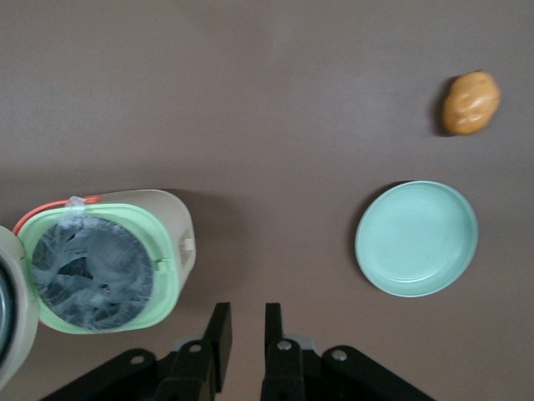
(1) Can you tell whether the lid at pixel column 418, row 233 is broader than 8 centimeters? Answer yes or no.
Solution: yes
